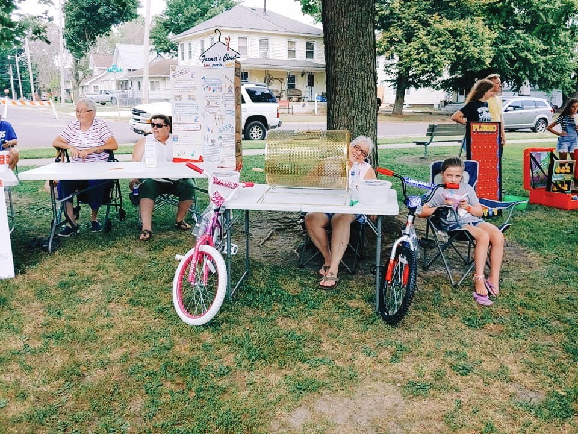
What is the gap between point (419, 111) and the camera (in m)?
35.9

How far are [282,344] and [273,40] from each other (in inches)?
1408

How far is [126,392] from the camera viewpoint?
2.65 m

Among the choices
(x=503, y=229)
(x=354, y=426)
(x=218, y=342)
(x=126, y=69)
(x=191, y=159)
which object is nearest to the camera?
(x=354, y=426)

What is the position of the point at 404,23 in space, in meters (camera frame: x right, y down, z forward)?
(6.18, -10.31, 27.58)

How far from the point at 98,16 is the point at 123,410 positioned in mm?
45354

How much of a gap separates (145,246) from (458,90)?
3065 cm

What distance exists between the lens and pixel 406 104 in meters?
42.7

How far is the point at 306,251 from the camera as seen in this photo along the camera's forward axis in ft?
15.5

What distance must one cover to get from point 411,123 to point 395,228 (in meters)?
21.8

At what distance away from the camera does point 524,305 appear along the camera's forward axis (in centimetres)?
371

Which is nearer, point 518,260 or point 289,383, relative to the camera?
point 289,383

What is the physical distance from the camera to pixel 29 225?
5.58 meters

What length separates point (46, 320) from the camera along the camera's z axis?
342 centimetres

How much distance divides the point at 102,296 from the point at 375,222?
2.46 meters

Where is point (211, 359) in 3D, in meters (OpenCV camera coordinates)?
(-0.45, 0.82, 2.97)

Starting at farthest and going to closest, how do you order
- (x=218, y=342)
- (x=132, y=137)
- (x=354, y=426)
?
(x=132, y=137) > (x=218, y=342) > (x=354, y=426)

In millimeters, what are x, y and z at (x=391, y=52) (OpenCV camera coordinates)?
(5616, -8975, 28312)

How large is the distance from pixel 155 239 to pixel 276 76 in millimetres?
33711

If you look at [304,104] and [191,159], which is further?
[304,104]

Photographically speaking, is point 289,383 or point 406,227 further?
point 406,227

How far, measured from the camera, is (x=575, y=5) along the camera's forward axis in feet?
19.2

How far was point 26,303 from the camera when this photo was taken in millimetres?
3678
